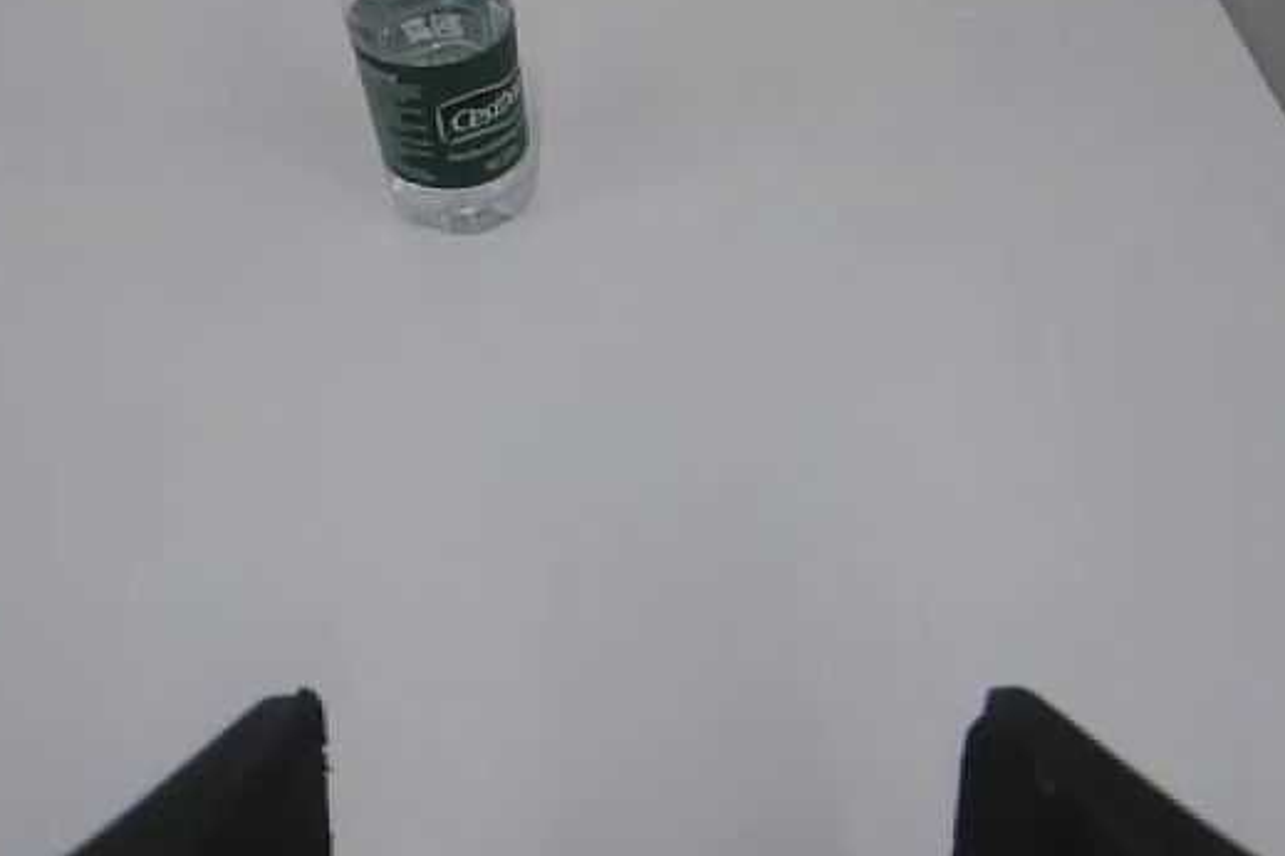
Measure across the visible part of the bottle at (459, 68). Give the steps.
True size ≈ 5.7 cm
Opposite edges: (362, 89), (517, 57)
Size in the image = sqrt((517 - 362)^2 + (89 - 57)^2) = 158 px
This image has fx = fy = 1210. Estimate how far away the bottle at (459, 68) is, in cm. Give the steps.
Depth = focal length * true size / size in the image = 1210 * 5.7 / 158 = 43.7 cm
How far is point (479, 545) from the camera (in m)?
0.391
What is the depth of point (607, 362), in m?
0.433
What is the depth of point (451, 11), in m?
0.408
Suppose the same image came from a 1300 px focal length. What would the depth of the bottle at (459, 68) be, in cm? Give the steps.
Depth = focal length * true size / size in the image = 1300 * 5.7 / 158 = 46.9 cm
